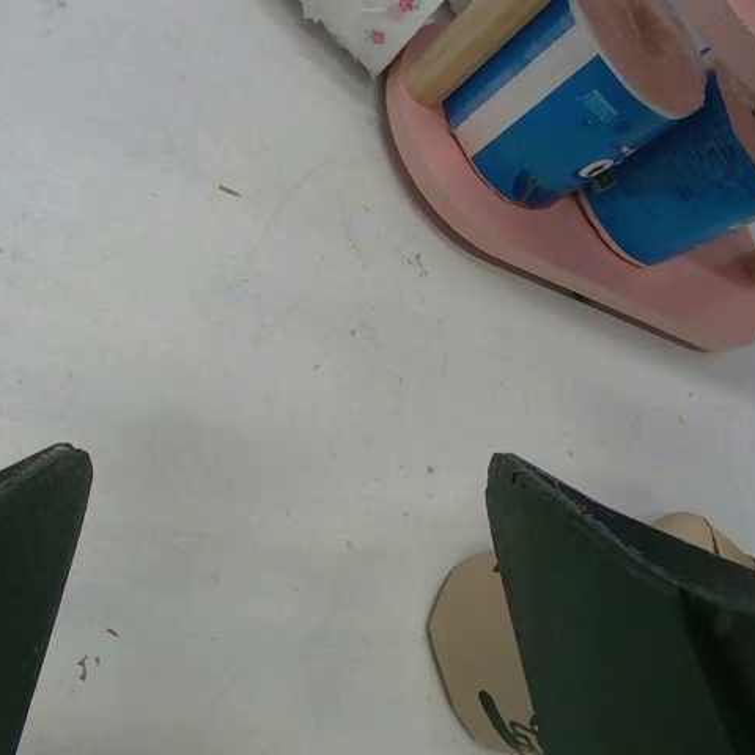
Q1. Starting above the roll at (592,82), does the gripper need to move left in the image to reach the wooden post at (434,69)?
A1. yes

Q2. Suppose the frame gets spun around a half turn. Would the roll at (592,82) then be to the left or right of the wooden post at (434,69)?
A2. left

